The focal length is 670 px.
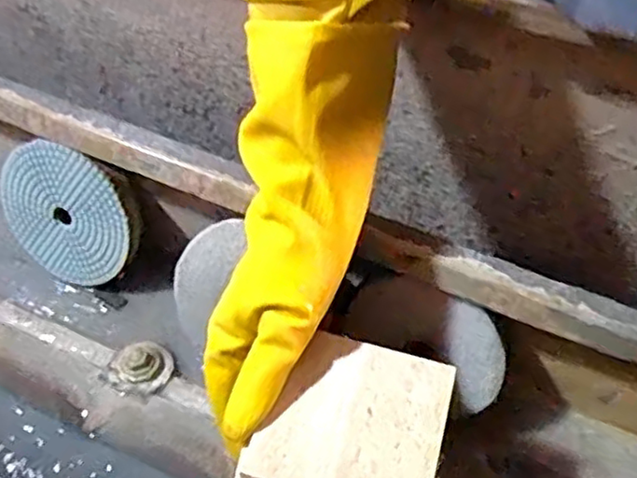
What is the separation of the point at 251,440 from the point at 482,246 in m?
0.287

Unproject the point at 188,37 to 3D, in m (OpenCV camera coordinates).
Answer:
(-0.098, -0.149, 0.521)

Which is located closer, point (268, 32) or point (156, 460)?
point (268, 32)

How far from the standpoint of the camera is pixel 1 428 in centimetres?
46.2

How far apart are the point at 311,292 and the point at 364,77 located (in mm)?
116

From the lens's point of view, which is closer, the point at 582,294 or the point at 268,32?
the point at 268,32

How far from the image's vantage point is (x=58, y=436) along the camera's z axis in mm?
458

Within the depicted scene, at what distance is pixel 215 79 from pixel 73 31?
0.426ft

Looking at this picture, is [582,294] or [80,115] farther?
[80,115]

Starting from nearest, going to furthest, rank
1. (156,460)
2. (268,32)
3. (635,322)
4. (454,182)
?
1. (268,32)
2. (635,322)
3. (156,460)
4. (454,182)

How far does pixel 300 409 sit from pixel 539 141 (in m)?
0.245

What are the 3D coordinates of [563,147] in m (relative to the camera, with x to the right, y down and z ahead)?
(0.163, -0.059, 0.458)

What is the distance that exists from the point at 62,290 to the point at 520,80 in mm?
378

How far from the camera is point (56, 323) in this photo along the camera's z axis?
0.525 meters

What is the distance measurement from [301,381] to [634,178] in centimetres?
26.3

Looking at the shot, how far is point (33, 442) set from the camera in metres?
0.454

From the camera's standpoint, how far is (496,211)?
0.529 meters

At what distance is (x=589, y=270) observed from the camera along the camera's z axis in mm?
539

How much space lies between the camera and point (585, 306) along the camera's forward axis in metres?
0.390

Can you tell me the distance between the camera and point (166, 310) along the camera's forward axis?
1.723ft

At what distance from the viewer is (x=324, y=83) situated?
340 millimetres

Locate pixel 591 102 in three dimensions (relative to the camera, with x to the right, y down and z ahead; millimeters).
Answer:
(167, -83, 424)

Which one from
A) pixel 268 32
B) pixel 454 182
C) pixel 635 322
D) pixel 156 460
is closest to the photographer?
pixel 268 32
